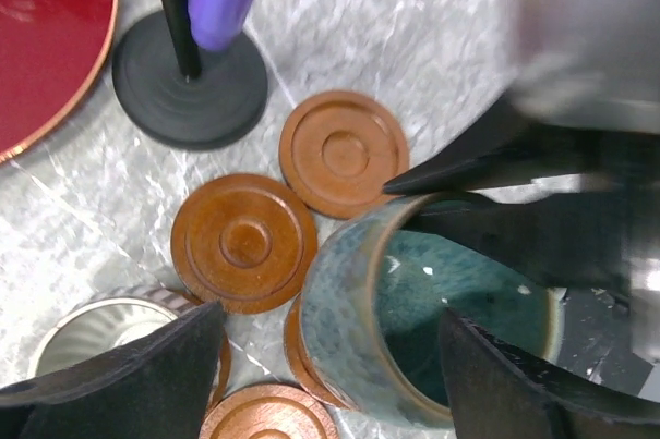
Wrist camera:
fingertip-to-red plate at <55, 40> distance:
324 mm
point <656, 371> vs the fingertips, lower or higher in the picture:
Lower
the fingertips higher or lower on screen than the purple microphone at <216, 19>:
Lower
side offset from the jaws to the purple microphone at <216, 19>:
Left: 68 mm
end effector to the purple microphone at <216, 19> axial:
168 mm
